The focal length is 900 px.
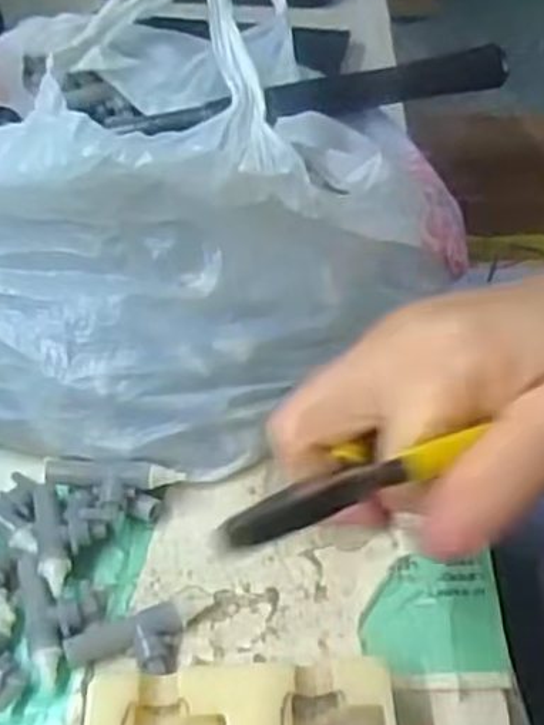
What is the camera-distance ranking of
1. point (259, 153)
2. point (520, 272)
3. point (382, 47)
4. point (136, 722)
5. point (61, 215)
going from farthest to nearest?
point (520, 272), point (382, 47), point (61, 215), point (259, 153), point (136, 722)

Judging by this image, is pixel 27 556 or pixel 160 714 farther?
pixel 27 556

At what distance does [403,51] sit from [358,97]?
4.725ft

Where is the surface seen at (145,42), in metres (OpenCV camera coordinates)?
(-0.058, -0.149, 0.428)

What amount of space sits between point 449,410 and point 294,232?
0.134 metres

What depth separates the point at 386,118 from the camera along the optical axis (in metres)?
0.403

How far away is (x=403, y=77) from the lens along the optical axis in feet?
1.309

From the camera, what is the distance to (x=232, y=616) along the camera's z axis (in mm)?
302

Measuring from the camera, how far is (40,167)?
11.47 inches

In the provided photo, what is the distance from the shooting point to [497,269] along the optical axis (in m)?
0.817

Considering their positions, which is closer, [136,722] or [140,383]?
[136,722]

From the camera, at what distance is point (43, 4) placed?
639 millimetres

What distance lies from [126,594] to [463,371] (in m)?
0.157

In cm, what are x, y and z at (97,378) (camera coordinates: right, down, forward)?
(-6.1, 0.6, 32.3)

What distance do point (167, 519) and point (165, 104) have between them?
19.2cm

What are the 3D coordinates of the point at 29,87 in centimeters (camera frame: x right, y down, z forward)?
(-11.4, -13.0, 43.8)

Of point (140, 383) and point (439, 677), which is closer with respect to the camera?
point (439, 677)

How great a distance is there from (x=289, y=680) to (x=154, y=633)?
0.166 feet

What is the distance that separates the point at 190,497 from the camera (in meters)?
0.334

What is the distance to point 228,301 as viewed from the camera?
326 mm

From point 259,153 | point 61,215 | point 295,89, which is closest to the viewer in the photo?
point 259,153

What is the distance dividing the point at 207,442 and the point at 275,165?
0.105 meters

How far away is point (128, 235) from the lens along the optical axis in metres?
0.320
